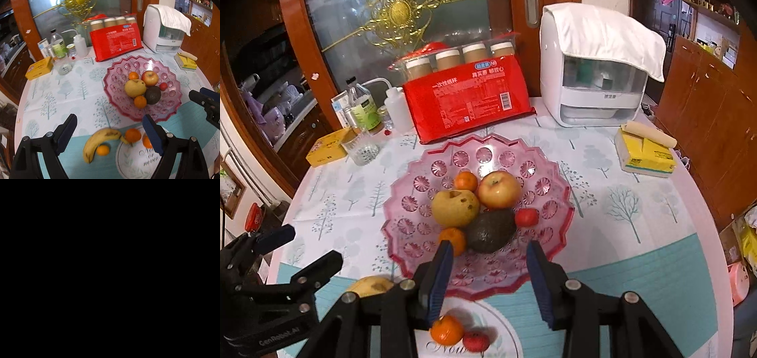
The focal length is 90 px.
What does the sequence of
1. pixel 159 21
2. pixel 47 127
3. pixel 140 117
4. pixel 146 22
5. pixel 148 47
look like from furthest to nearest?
pixel 148 47 > pixel 146 22 > pixel 159 21 > pixel 47 127 > pixel 140 117

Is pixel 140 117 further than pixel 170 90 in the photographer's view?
No

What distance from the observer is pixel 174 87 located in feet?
0.94

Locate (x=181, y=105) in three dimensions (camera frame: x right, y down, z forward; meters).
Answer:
(0.293, 0.065, 0.299)

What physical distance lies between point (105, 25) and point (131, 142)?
1.558 feet

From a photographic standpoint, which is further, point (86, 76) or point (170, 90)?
point (86, 76)

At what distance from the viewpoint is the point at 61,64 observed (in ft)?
1.23

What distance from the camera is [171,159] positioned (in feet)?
0.14

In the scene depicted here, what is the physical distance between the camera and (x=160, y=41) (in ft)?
1.32

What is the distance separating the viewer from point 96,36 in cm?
36.2

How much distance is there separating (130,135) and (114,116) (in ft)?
0.29

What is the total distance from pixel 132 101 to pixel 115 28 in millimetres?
334

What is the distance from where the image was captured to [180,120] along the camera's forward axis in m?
0.27

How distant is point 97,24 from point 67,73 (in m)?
0.27

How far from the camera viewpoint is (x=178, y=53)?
42.0 cm

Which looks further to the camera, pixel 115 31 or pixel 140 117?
pixel 115 31

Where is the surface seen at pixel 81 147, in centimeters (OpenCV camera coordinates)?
(-8.7, 17.8, 24.2)

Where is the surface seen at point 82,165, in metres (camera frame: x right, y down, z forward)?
(-0.083, 0.229, 0.207)

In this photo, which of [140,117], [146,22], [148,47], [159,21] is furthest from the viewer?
[148,47]

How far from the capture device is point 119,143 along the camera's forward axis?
248 millimetres

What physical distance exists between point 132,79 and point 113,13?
46.0cm

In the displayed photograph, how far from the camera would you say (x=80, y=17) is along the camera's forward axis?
1.359 feet

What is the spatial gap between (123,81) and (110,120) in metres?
0.15
